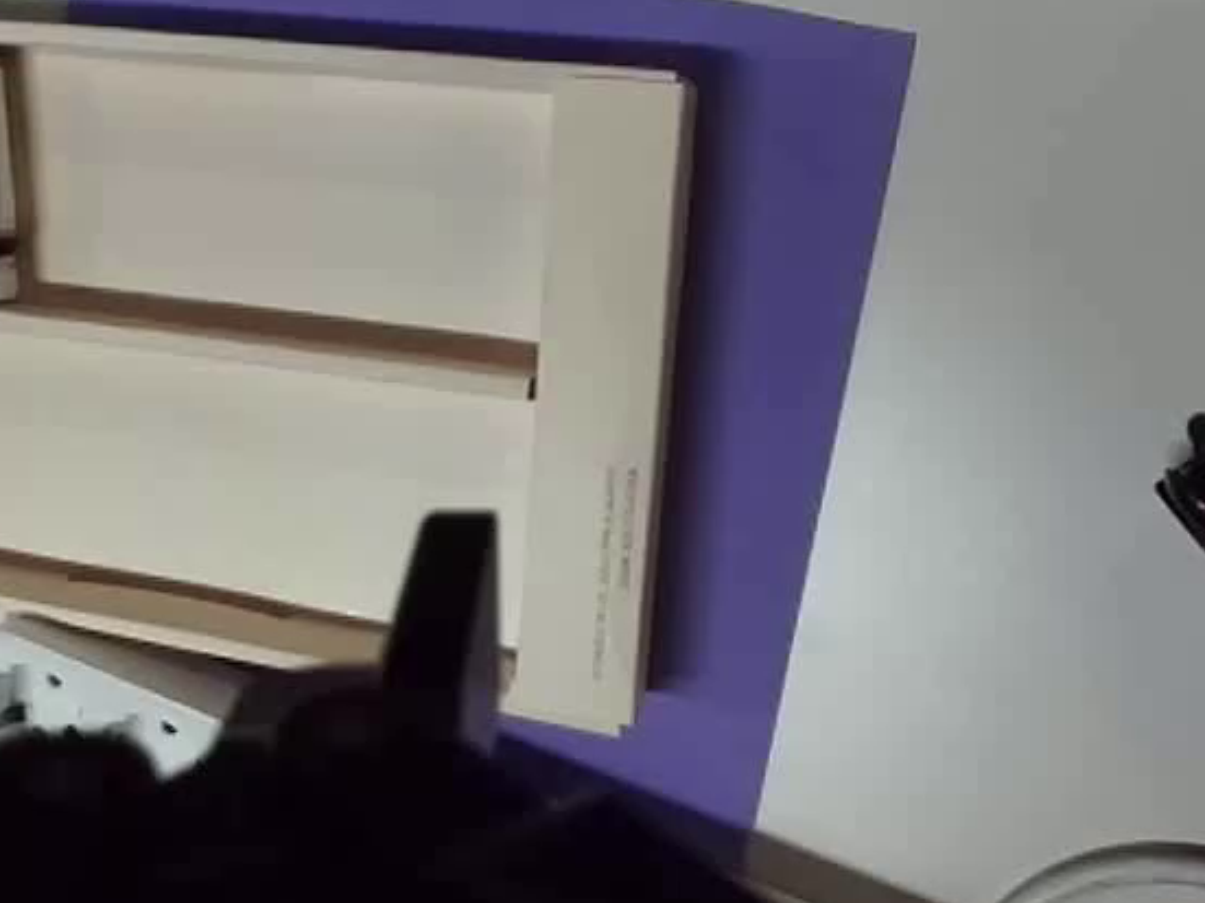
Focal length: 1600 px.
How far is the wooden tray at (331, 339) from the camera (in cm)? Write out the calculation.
Actual size: about 18.3 cm
Edges: (198, 649), (247, 41)
Size in pixels = sqrt((247 - 198)^2 + (649 - 41)^2) = 610 px
Depth = focal length * actual size / size in pixels = 1600 * 18.3 / 610 = 48.0 cm
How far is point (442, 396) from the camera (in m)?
0.478
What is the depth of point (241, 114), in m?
0.481
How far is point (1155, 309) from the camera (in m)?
0.425
